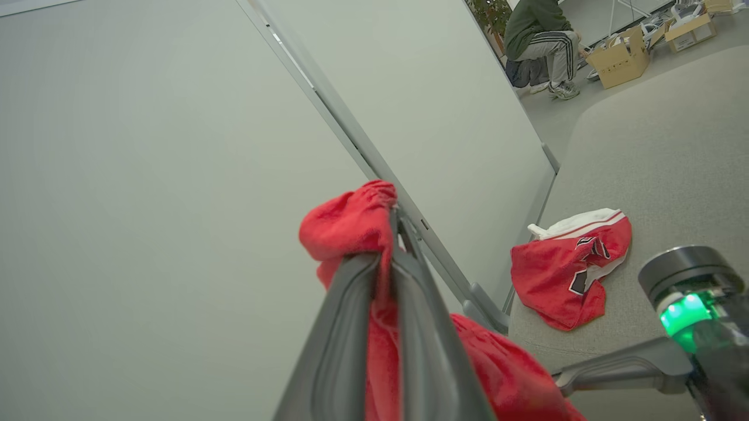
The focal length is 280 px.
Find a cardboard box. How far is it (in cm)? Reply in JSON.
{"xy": [619, 59], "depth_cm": 194.8}
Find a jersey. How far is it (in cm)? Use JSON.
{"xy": [567, 274], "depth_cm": 44.8}
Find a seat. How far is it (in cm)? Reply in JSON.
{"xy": [661, 145], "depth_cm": 61.7}
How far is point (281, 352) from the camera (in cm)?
48.7
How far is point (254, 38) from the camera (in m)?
0.574
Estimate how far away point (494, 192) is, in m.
0.970
